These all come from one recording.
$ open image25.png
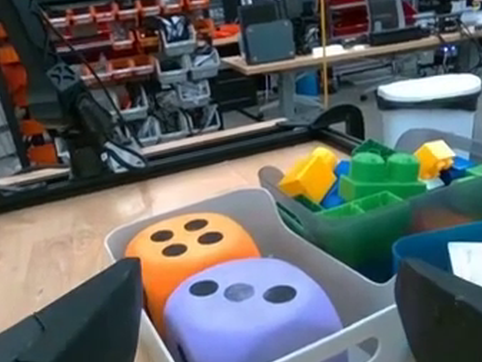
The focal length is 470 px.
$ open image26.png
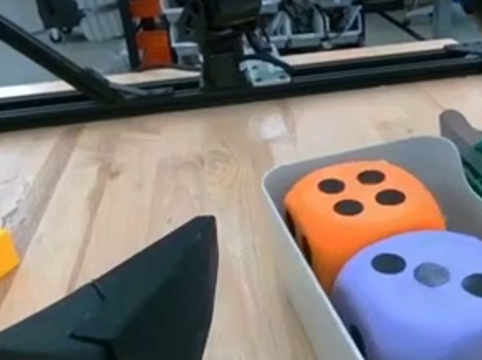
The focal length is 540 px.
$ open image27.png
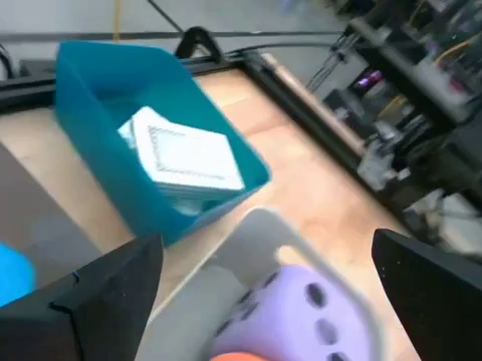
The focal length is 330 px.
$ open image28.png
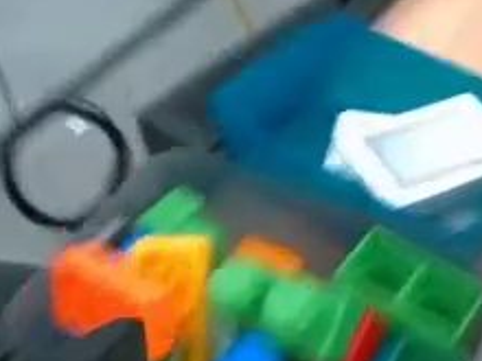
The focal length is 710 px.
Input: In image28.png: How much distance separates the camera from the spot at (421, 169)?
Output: 39.3 cm
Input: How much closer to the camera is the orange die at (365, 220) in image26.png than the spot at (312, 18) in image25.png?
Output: 242.1 cm
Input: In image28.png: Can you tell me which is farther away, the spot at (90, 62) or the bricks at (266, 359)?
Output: The spot at (90, 62)
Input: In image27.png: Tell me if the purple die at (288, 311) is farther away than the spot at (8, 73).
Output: No
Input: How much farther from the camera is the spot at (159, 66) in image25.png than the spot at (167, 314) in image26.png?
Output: 217.9 cm
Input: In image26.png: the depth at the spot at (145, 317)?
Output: 7.4 cm
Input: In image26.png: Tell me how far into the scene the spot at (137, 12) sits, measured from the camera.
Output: 268.9 cm
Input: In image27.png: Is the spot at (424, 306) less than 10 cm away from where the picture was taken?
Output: Yes
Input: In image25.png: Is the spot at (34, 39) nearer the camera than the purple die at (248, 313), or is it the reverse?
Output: The purple die at (248, 313)
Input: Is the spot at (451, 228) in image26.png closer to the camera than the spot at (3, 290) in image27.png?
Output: No
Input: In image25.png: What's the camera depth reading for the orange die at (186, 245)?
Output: 30.6 cm
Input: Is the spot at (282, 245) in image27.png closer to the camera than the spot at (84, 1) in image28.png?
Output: Yes
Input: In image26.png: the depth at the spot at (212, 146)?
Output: 58.6 cm
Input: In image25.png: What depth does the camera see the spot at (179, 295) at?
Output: 25.5 cm
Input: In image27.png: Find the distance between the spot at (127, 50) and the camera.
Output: 31.0 cm
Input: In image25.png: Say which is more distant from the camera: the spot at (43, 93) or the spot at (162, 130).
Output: The spot at (162, 130)
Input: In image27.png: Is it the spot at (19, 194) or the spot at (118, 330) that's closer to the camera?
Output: The spot at (118, 330)
